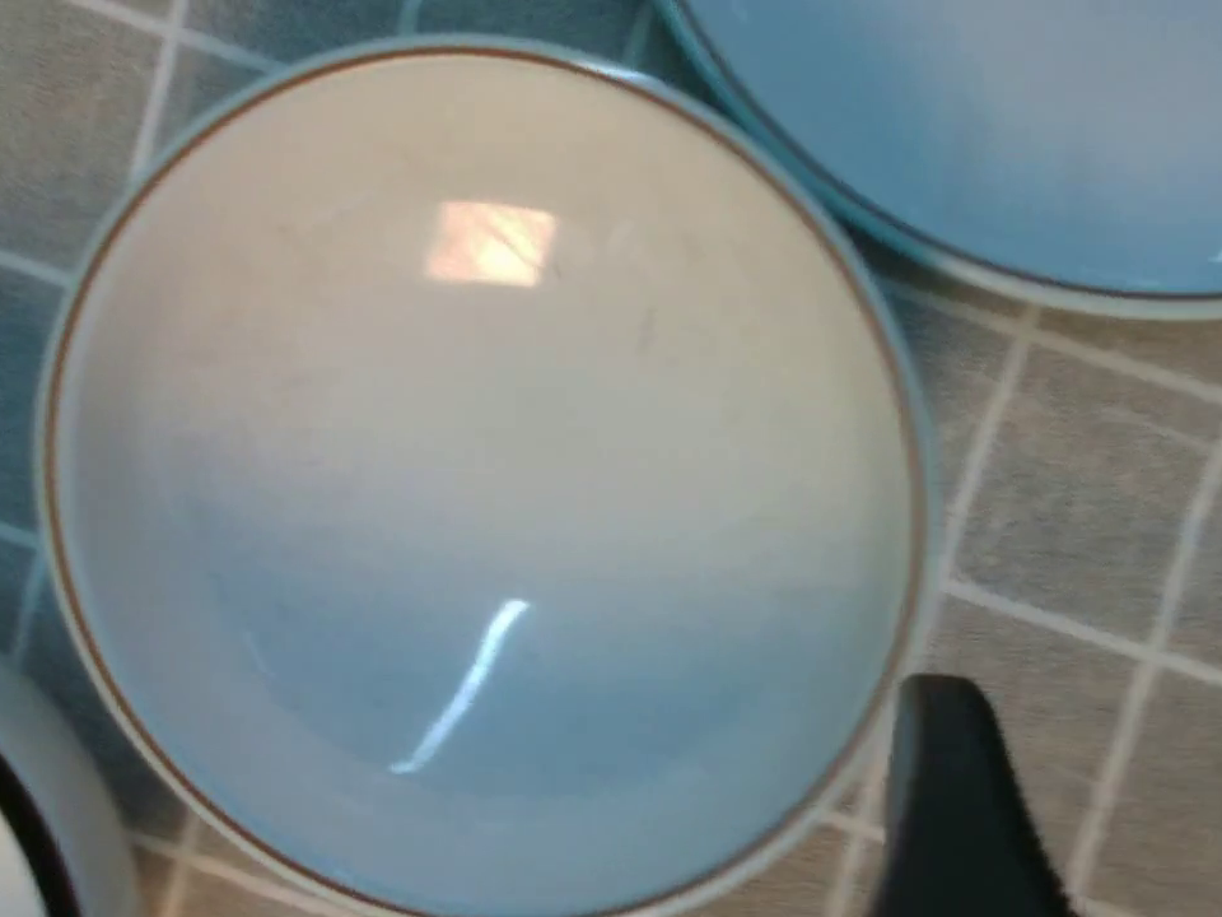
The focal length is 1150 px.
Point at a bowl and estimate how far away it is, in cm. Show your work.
Position in the image: (483, 470)
Edges: (42, 478), (927, 478)
Apparent size = 927 − 42 = 885 px
Physical size ≈ 14.3 cm
Depth = focal length × physical size / apparent size = 1150 × 14.3 / 885 = 18.6 cm
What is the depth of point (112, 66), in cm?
19.6
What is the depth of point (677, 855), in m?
0.20
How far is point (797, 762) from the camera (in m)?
0.20
